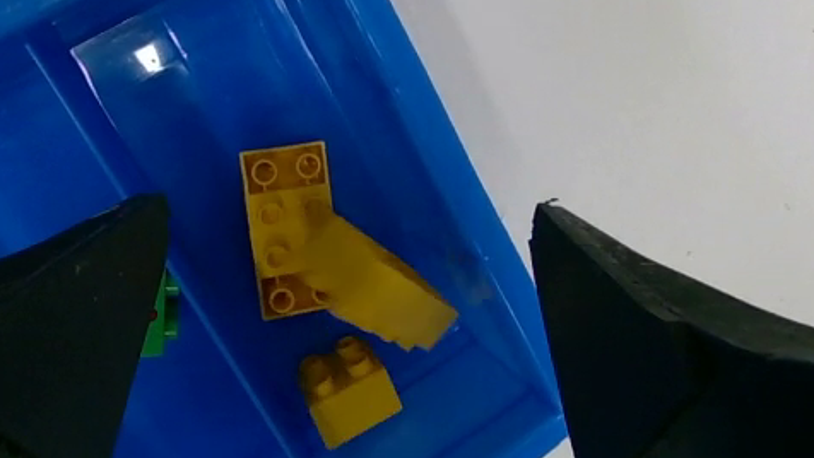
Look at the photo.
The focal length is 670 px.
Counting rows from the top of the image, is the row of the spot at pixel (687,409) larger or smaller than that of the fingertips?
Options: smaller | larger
larger

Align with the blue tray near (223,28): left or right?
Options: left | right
left

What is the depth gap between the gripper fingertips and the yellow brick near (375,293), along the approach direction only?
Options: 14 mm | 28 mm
28 mm

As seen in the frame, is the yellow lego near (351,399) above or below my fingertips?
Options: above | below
below

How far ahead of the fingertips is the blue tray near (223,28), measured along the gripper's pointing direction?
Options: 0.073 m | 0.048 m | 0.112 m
0.112 m

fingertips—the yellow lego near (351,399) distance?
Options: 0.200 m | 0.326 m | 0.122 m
0.122 m

